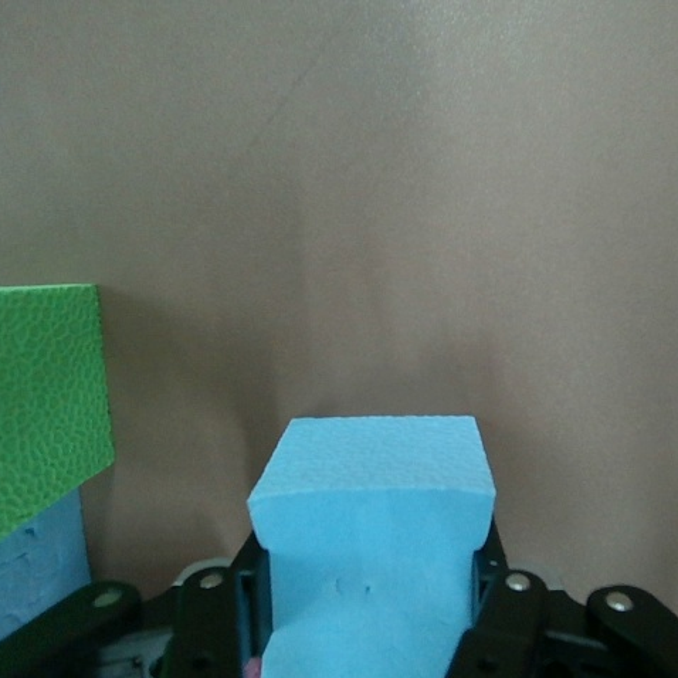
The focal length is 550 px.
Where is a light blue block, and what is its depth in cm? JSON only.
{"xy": [373, 526], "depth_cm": 12.9}
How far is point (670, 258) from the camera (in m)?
0.177
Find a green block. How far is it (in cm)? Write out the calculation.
Position in the image: (26, 412)
Edges: (34, 285), (34, 515)
Apparent size = 515 - 285 = 230 px
Real size ≈ 6.1 cm
Depth = focal length * real size / apparent size = 550 * 6.1 / 230 = 14.6 cm
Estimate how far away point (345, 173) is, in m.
0.171
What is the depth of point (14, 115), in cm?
16.6
